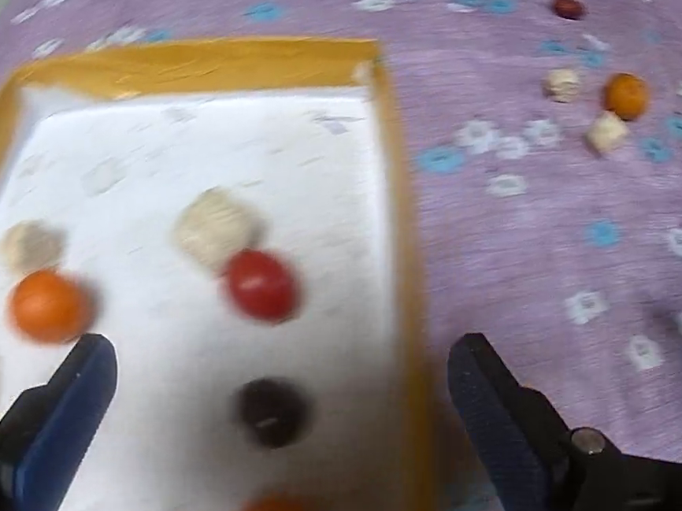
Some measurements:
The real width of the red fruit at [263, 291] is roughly 0.03 meters.
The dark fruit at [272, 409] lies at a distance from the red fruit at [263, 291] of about 0.05 meters.
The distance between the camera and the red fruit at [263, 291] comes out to 0.18 meters.
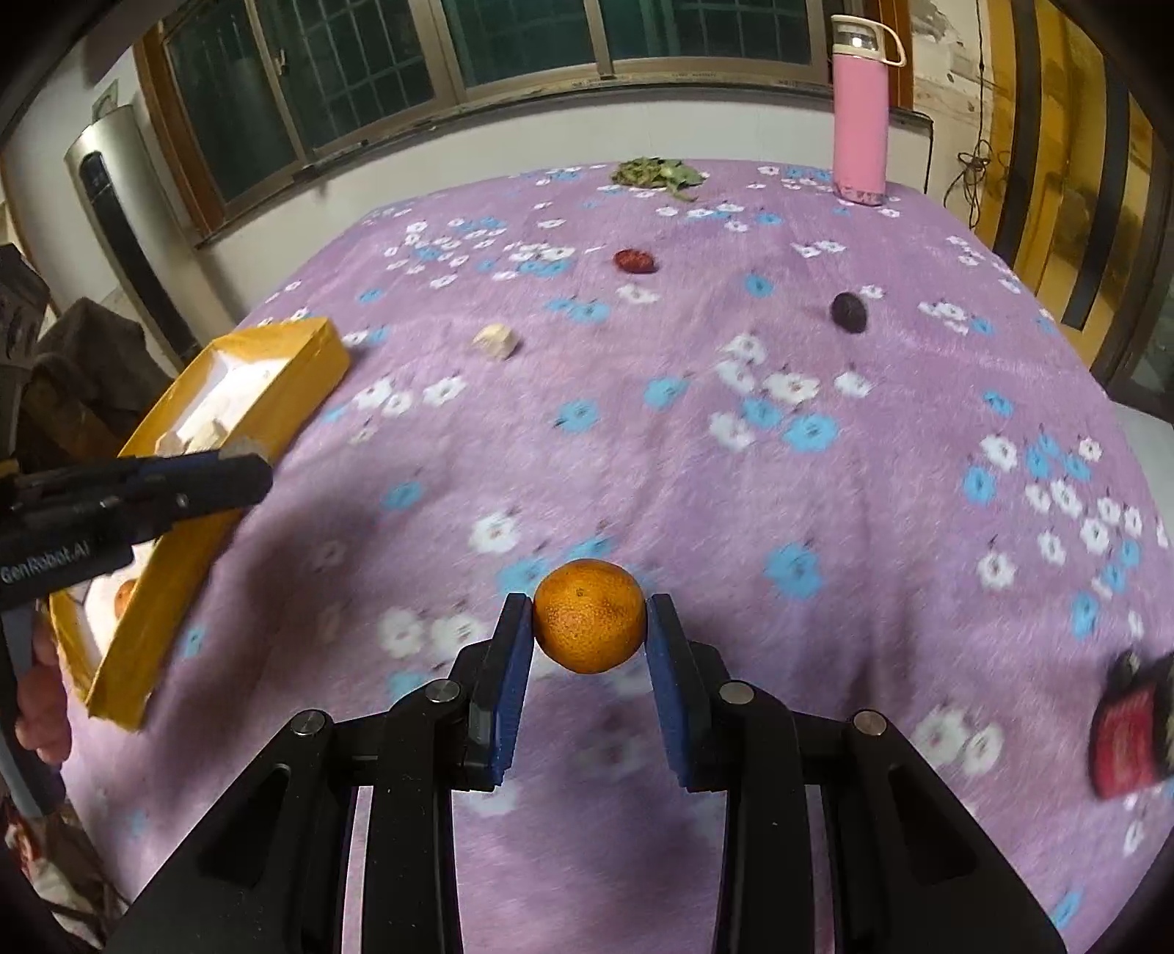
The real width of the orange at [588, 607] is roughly 0.03 meters.
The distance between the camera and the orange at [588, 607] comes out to 0.11 meters.
